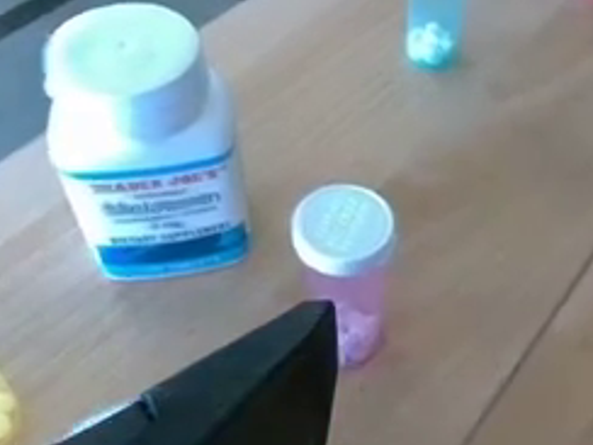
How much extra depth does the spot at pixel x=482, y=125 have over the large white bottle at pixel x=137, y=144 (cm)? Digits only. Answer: 8.2
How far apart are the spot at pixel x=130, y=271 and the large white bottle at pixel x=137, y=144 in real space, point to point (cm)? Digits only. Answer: 6.1
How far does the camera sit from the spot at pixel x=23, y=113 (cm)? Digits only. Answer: 170.2
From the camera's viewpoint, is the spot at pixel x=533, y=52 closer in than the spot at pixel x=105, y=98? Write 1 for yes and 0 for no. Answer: 0
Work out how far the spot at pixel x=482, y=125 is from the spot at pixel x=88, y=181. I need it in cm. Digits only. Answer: 15.3
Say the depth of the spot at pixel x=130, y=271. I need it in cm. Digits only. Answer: 27.8
